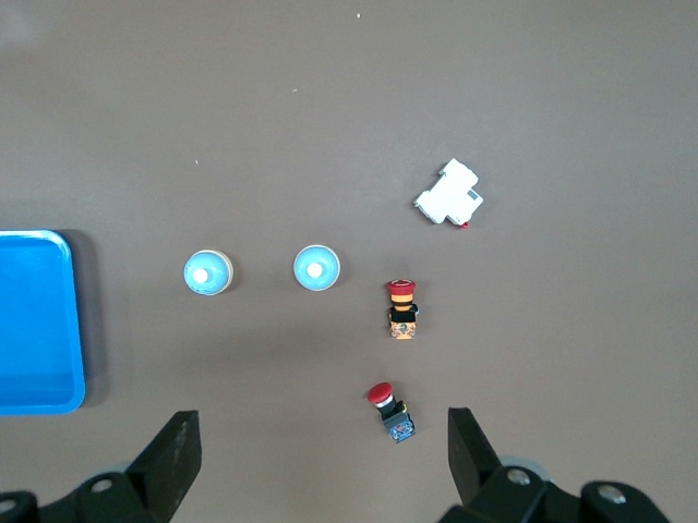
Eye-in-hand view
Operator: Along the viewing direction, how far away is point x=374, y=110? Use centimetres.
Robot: Roughly 57.0cm
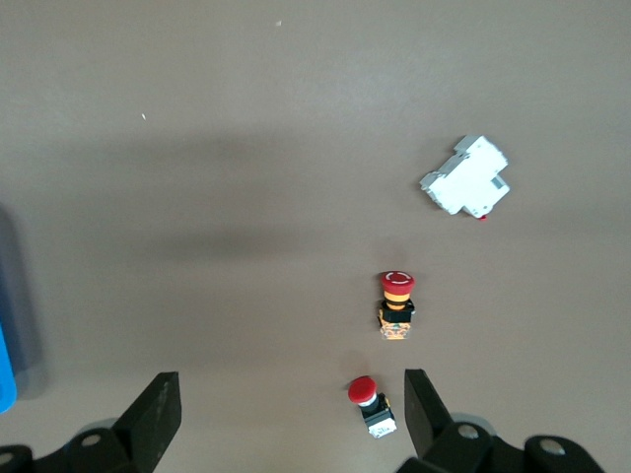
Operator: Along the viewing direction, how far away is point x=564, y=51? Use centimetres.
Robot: Roughly 39.4cm
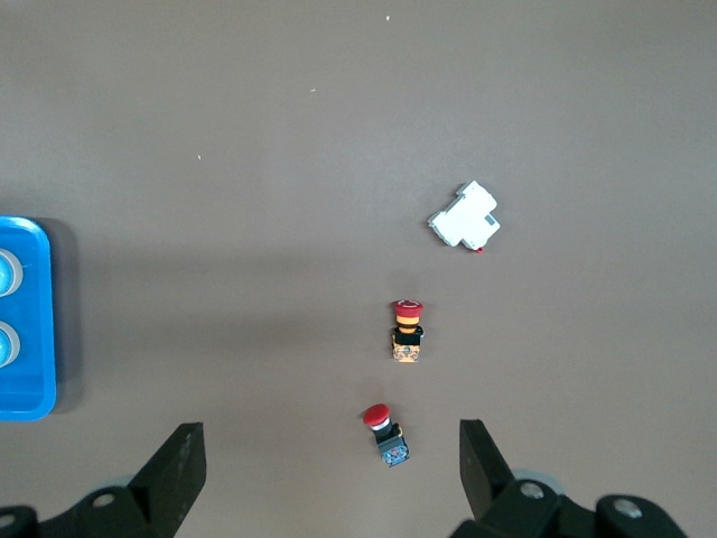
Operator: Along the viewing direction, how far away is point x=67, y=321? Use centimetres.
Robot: Roughly 57.4cm
